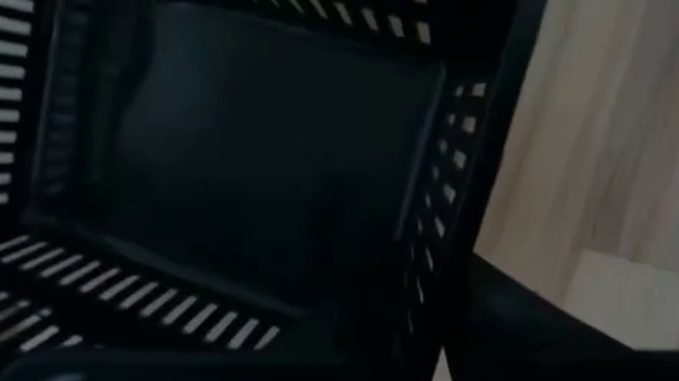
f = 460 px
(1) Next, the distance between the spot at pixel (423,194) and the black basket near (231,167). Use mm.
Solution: 74 mm
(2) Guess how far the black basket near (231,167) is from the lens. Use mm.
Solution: 177 mm
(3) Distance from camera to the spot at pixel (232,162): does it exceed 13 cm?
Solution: yes
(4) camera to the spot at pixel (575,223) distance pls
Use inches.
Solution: 6.0 in
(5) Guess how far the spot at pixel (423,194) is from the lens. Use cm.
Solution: 14.9 cm
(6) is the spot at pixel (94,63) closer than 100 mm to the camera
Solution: no
